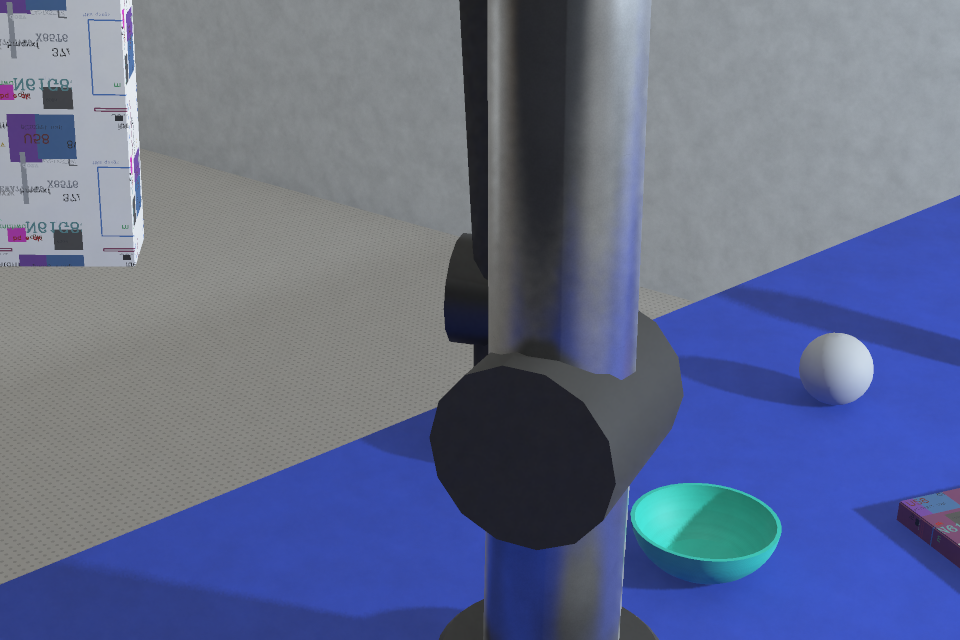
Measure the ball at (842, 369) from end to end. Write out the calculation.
True span ~ 6.3 cm
Opposite edges: (799, 369), (873, 369)
Apparent span = 873 - 799 = 74 px
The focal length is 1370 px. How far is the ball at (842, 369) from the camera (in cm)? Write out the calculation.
Distance from the camera = focal length * true span / apparent span = 1370 * 6.3 / 74 = 116.6 cm
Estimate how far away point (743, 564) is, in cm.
92.9
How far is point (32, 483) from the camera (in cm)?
279.9
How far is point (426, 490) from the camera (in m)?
1.08
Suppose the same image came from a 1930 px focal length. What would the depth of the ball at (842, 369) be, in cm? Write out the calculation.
Distance from the camera = focal length * true span / apparent span = 1930 * 6.3 / 74 = 164.3 cm
